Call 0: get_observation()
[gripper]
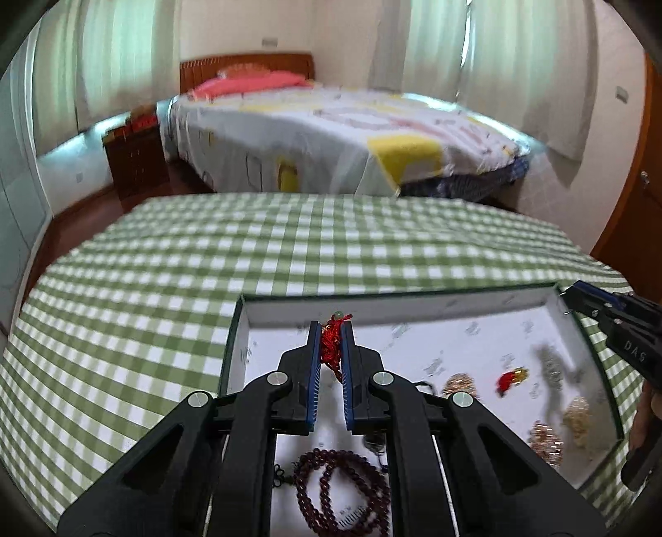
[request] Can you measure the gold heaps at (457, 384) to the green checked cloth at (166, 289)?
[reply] around 28.2 cm
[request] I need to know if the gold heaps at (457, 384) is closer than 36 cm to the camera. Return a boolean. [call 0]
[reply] true
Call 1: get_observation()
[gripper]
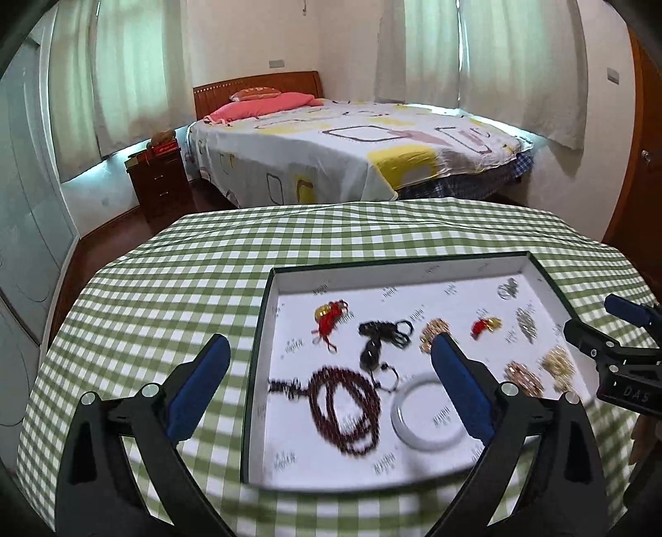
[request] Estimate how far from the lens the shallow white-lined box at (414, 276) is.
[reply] around 28.0 cm
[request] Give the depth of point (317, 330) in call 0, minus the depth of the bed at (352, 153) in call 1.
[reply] -38.9 cm
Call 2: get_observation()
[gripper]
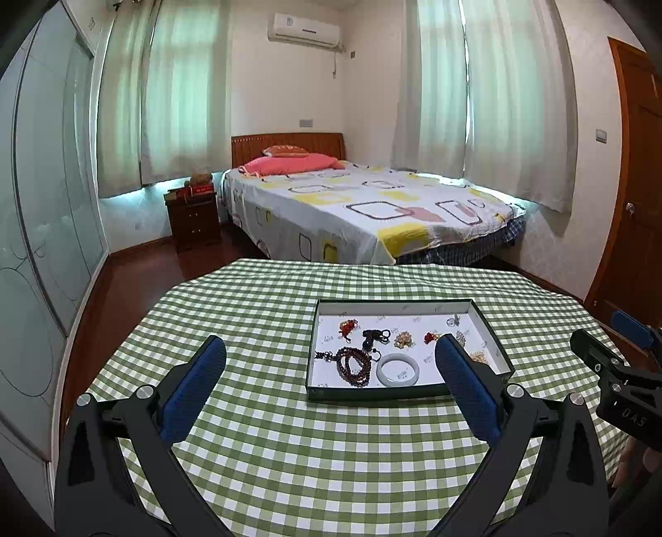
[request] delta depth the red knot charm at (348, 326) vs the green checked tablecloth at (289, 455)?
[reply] around 22.1 cm
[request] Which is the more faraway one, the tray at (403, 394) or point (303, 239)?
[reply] point (303, 239)
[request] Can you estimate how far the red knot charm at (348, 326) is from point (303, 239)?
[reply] around 67.0 cm
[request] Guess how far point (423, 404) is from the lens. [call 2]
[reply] around 31.7 cm
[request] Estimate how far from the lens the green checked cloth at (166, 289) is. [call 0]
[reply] around 22.1 cm
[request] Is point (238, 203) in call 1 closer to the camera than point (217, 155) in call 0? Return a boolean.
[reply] false
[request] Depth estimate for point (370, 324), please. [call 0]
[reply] around 20.7 cm
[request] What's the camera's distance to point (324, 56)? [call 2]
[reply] around 230.6 cm
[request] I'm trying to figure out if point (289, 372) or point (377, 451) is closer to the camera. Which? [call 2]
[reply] point (377, 451)
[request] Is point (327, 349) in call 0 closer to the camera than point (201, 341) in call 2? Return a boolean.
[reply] true
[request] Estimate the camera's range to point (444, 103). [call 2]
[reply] around 160.6 cm
